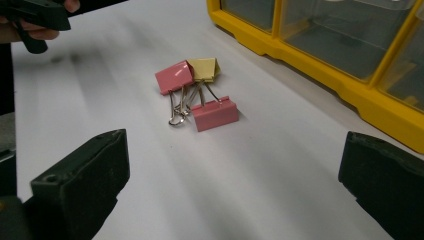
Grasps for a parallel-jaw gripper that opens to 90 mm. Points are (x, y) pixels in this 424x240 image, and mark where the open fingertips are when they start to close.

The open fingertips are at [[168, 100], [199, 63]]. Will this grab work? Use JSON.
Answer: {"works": true}

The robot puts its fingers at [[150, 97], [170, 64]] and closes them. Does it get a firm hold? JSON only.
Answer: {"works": false, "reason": "slips"}

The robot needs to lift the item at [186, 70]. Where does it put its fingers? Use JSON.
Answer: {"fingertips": [[152, 84], [224, 68]]}

